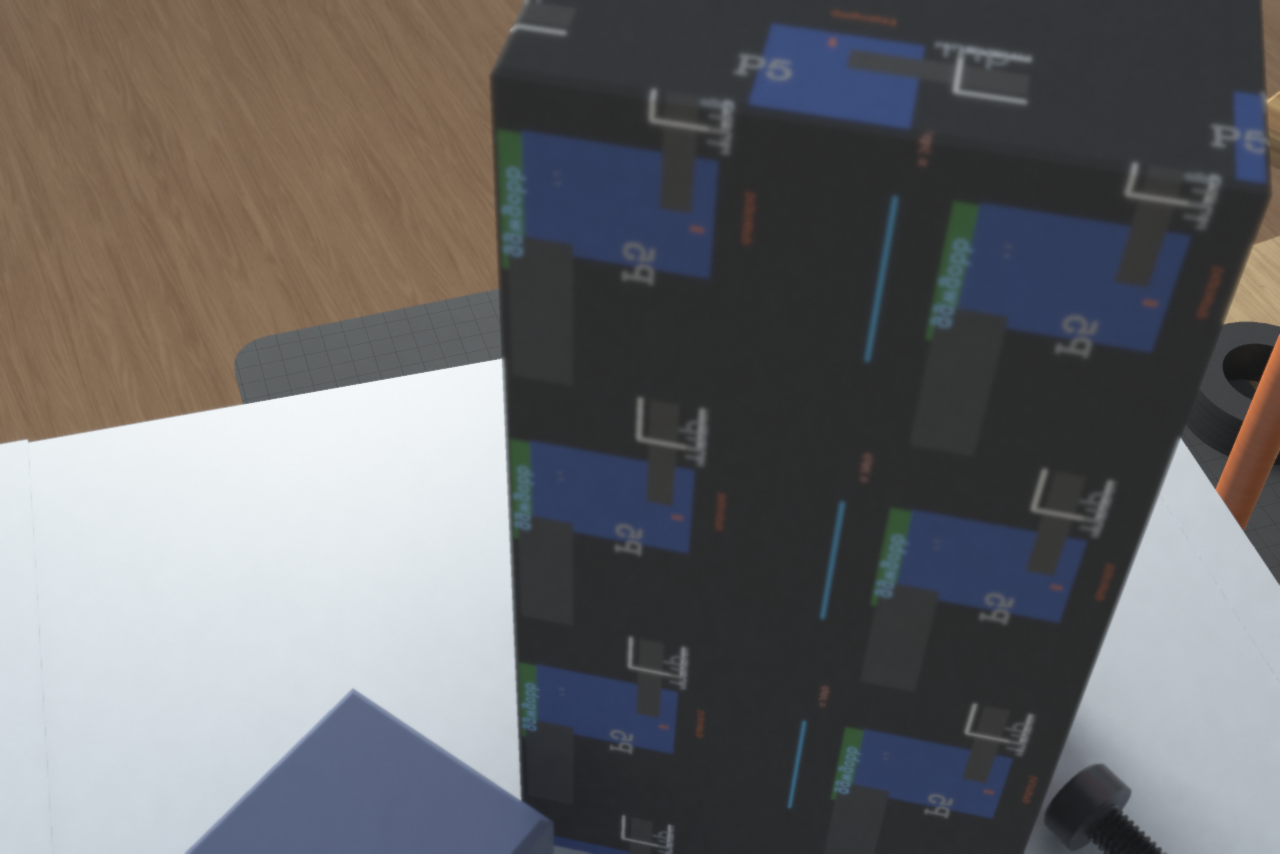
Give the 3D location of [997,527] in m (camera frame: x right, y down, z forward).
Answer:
(0.046, 0.013, 0.221)

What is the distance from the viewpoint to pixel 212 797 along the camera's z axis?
1.015 ft

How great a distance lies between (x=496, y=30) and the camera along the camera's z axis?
2341 mm

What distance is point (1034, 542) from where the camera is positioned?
0.22 metres

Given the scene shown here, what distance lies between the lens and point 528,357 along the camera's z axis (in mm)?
217

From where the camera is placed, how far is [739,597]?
24.2cm

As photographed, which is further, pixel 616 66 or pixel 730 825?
pixel 730 825

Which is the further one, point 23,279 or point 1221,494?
point 23,279

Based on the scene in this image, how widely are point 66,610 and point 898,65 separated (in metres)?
0.22

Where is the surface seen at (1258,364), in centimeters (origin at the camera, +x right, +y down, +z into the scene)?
(23.4, -2.4, 65.3)

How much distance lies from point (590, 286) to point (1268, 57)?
2358 mm

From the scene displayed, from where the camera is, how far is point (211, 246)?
202.5cm

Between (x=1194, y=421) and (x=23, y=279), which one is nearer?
(x=1194, y=421)

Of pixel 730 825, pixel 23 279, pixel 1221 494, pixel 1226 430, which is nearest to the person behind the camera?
pixel 730 825

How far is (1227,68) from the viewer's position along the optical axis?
190mm

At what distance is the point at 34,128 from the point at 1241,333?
6.040 feet

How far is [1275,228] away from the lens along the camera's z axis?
6.893ft

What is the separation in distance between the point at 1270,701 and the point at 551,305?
0.624ft

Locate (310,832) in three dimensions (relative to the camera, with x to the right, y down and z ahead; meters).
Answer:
(-0.049, 0.061, 0.260)

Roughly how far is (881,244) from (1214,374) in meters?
0.48

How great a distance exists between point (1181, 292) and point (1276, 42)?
2.39 m

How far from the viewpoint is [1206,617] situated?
0.34 meters

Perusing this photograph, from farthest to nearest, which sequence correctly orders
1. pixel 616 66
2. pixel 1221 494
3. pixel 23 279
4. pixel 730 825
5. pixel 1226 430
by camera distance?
pixel 23 279 → pixel 1226 430 → pixel 1221 494 → pixel 730 825 → pixel 616 66
